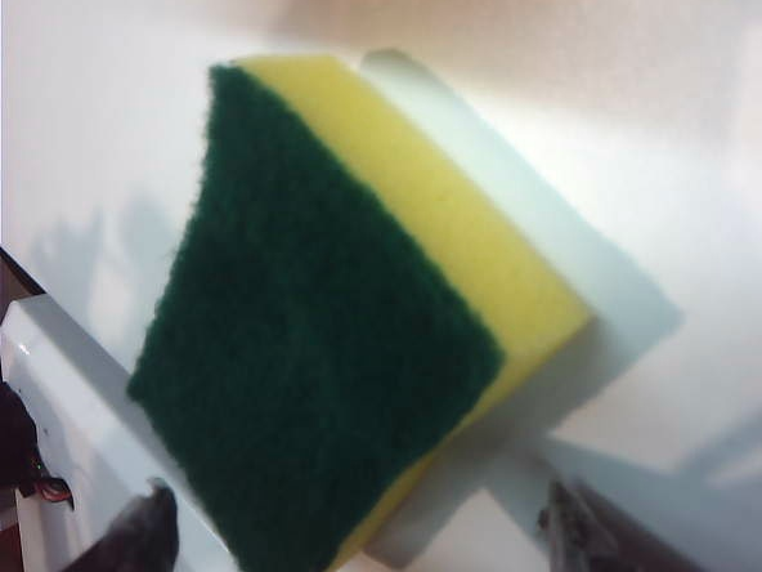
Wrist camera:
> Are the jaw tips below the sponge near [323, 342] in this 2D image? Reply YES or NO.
YES.
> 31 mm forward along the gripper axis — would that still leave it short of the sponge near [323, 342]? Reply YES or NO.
NO.
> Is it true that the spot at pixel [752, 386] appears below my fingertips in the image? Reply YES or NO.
NO.
